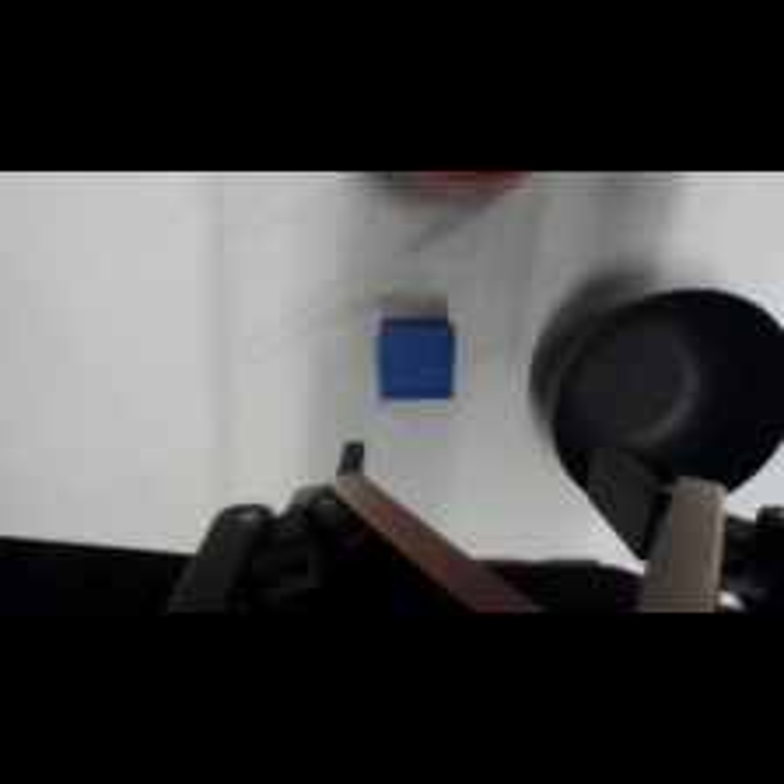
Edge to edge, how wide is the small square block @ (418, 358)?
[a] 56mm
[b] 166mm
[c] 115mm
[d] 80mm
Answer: [a] 56mm
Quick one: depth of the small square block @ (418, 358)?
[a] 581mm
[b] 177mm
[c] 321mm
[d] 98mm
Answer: [c] 321mm
